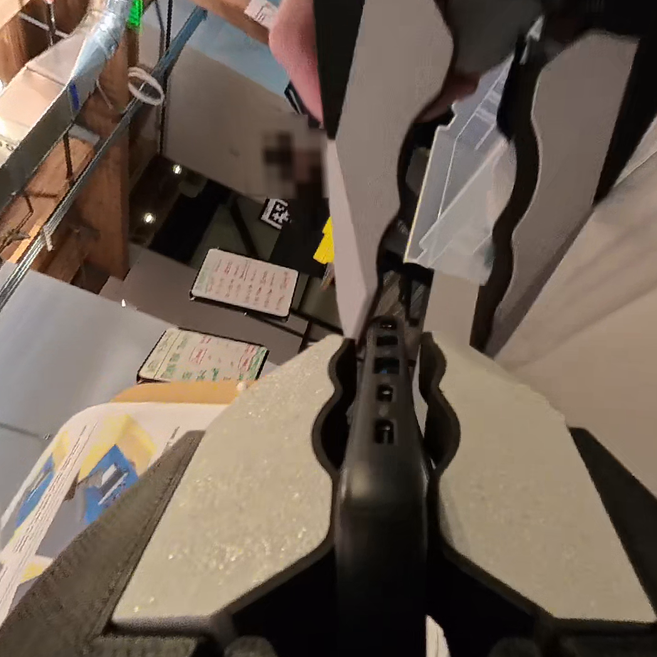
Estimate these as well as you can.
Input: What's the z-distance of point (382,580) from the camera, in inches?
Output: 2.4
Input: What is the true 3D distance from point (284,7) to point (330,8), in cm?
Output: 3.6
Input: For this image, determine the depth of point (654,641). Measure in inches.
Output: 2.1
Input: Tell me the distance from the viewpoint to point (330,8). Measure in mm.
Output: 134
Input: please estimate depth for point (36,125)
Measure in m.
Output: 3.581
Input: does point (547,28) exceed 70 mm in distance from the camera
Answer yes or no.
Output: yes
